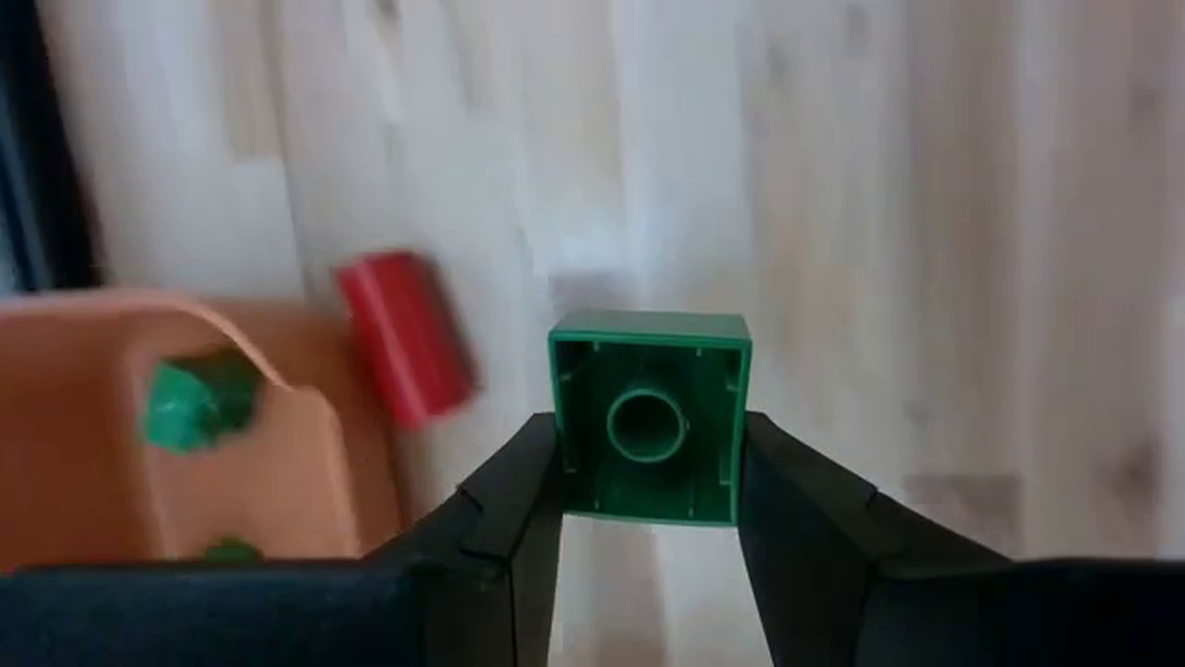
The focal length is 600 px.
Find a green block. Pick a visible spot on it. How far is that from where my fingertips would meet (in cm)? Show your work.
Where the fingertips would meet: pixel (653, 444), depth ≈ 11.0 cm
Green block: pixel (648, 367), depth ≈ 9.8 cm
Ahead = object depth - fingertip depth = 9.8 - 11.0 = -1.2 cm
Right of the fingertips ≈ -0.2 cm
Down from the fingertips ≈ -1.4 cm
Total distance = √(ahead² + right² + down²) = √((-1.2)² + (-0.2)² + (-1.4)²) = 1.9 cm
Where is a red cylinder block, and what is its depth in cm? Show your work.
Pixel: (404, 330)
Edge pixels: (376, 252), (438, 415)
Span in pixels = √((438 - 376)² + (415 - 252)²) = 174 px
Actual span ≈ 6.0 cm
Depth = focal length × actual span / span in pixels = 600 × 6.0 / 174 = 20.7 cm
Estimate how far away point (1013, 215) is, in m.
0.195
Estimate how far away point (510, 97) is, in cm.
21.4
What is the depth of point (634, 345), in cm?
9.7
